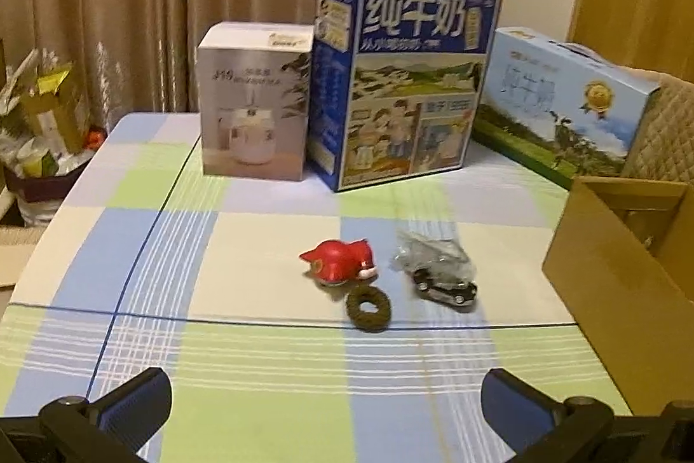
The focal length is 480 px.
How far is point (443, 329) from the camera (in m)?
0.443
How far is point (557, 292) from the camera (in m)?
0.491
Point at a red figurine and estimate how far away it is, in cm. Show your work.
Pixel: (338, 263)
Edges: (310, 266), (372, 255)
Apparent span = sqrt((372 - 310)^2 + (266 - 255)^2) = 63 px
Real span: about 6.4 cm
Depth = focal length * real span / apparent span = 480 * 6.4 / 63 = 48.8 cm
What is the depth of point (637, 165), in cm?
76.8
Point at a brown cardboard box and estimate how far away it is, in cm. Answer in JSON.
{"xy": [59, 117], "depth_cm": 94.2}
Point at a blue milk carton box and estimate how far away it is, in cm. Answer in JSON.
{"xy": [401, 45], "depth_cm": 50.6}
